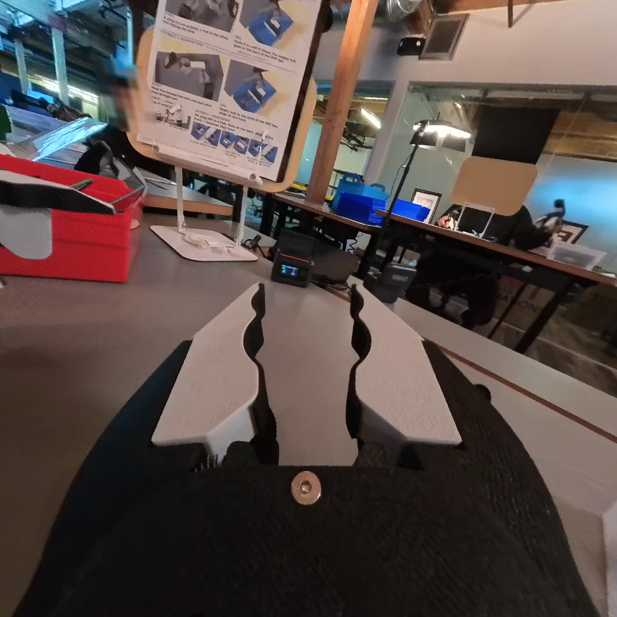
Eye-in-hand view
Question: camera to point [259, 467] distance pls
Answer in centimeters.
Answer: about 5.4 cm

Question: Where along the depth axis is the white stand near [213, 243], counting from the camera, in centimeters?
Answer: about 57.4 cm

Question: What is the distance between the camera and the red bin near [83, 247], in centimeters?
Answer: about 30.4 cm

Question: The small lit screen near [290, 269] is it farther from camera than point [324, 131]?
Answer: no

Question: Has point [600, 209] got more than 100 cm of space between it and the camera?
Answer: yes

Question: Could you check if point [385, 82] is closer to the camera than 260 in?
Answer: yes

